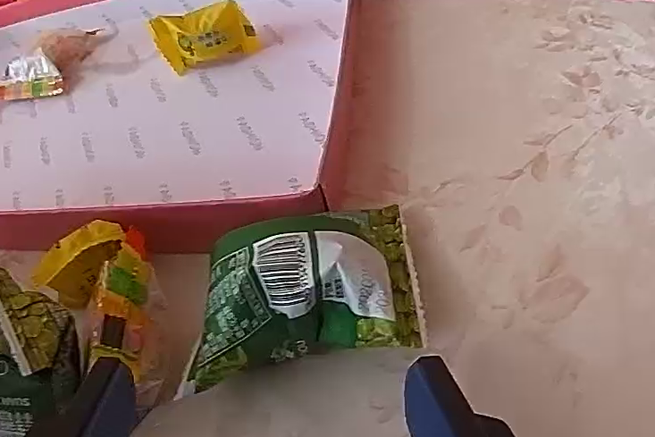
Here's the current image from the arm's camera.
> Suppose you trimmed away the right half of the picture. Would most of the yellow candy at pixel (219,29) remain?
yes
> Cropping away the lower part of the picture bit by bit, which of the green packet at pixel (294,288) or the yellow candy at pixel (219,29) is the last to remain?
the yellow candy
> Does `assert z(the yellow candy at pixel (219,29)) <= z(the green packet at pixel (294,288))` pass, with z the distance along the camera's optical axis?
no
> Splitting the image down the middle and listing items per half, on which half's list, left or right, does the pink tray at pixel (199,155) not appear?
right
> To drag the pink tray at pixel (199,155) toward the middle of the image, which side of it do you hold, right or left?
right
